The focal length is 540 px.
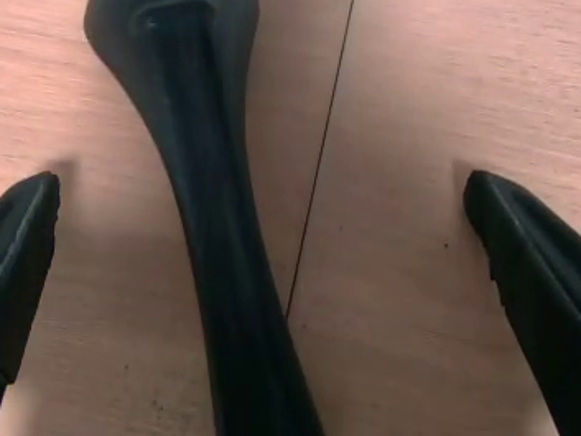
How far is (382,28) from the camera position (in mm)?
154

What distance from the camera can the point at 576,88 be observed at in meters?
0.153

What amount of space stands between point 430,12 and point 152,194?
0.308ft

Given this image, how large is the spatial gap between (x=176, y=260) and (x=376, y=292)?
0.050 m

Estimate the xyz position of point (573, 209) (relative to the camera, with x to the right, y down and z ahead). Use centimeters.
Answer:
(7.0, -0.2, 14.4)

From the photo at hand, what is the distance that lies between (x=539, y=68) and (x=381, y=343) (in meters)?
0.087

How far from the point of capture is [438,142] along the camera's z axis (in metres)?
0.147

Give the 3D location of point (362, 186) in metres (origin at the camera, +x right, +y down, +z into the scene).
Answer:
(0.018, -0.008, 0.142)

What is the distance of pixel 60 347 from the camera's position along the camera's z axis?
128 millimetres

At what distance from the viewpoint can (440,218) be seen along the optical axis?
0.464ft

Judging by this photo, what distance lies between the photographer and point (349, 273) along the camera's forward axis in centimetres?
13.6

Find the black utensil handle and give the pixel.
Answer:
(195, 206)

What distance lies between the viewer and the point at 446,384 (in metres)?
0.131

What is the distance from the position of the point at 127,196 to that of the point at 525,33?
11.8 centimetres

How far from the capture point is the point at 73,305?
0.128 m
